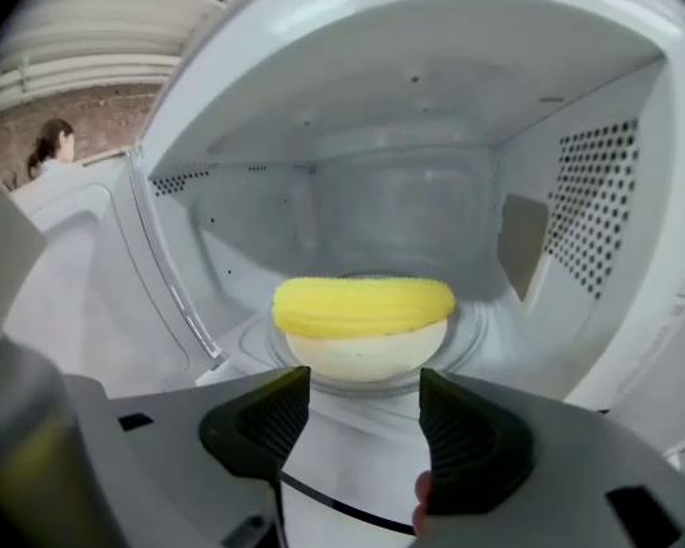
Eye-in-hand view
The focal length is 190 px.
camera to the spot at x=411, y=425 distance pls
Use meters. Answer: About 0.110 m.
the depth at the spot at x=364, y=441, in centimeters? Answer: Around 12.6 cm.
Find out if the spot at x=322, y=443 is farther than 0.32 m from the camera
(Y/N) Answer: N
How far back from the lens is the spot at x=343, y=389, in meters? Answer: Close to 0.142 m.
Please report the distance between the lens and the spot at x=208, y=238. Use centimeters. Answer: 19.3 cm or so.
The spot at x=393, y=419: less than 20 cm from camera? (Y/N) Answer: Y
